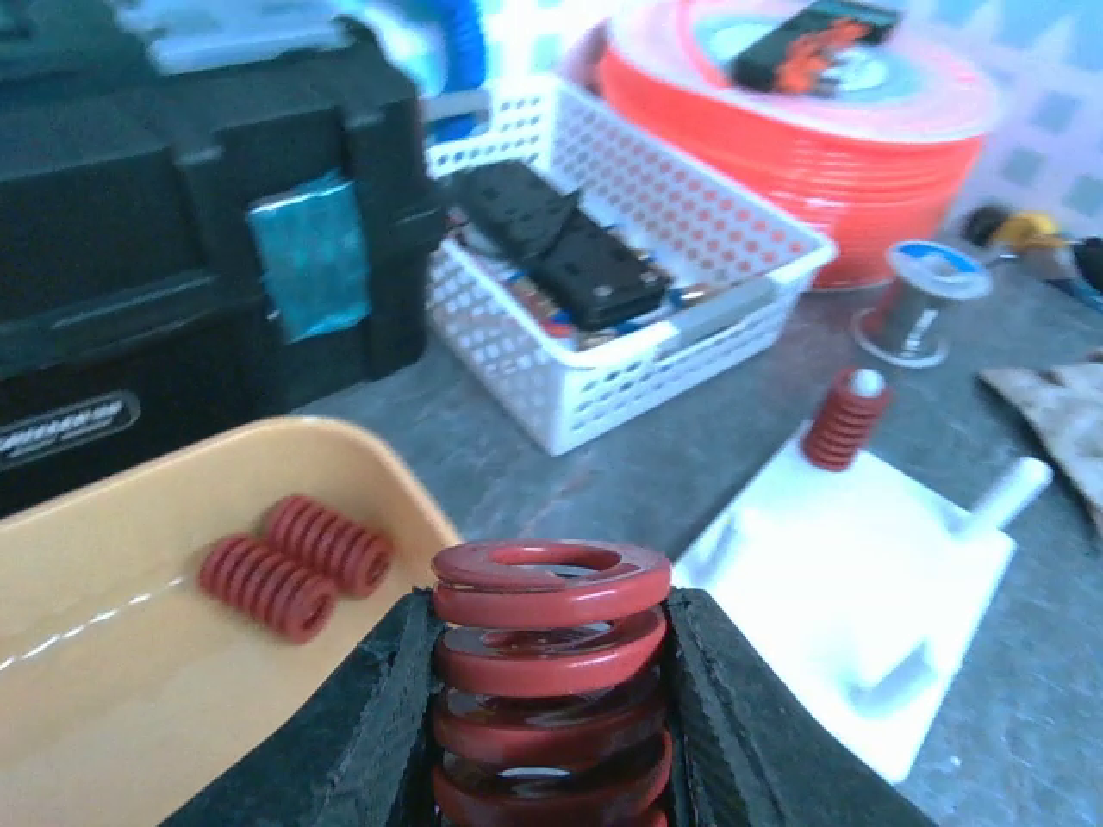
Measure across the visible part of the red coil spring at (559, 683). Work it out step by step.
Actual span ≈ 2.6 cm
Edges: (443, 683), (660, 683)
Span in pixels = 660 − 443 = 217 px
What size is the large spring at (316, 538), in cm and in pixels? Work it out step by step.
Actual span ≈ 5.9 cm
Edges: (270, 515), (385, 574)
Span in pixels = √((385 − 270)² + (574 − 515)²) = 129 px
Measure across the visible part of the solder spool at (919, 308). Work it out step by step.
Actual span ≈ 9.1 cm
Edges: (891, 362), (952, 248)
Span in pixels = √((952 − 891)² + (362 − 248)²) = 129 px
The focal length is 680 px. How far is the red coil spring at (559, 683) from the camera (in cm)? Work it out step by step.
Distance = focal length × actual span ÷ span in pixels = 680 × 2.6 ÷ 217 = 8.1 cm
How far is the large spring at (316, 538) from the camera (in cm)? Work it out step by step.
Distance = focal length × actual span ÷ span in pixels = 680 × 5.9 ÷ 129 = 31.1 cm
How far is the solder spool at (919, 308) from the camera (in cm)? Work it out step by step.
Distance = focal length × actual span ÷ span in pixels = 680 × 9.1 ÷ 129 = 48.0 cm
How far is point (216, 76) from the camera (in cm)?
27.4
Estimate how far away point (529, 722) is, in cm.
7.5
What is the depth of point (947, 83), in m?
0.560
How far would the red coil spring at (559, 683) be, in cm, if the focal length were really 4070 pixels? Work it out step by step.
Distance = focal length × actual span ÷ span in pixels = 4070 × 2.6 ÷ 217 = 48.8 cm
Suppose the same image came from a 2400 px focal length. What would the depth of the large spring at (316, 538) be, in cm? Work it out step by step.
Distance = focal length × actual span ÷ span in pixels = 2400 × 5.9 ÷ 129 = 109.8 cm
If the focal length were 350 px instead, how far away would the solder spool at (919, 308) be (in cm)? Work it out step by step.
Distance = focal length × actual span ÷ span in pixels = 350 × 9.1 ÷ 129 = 24.7 cm
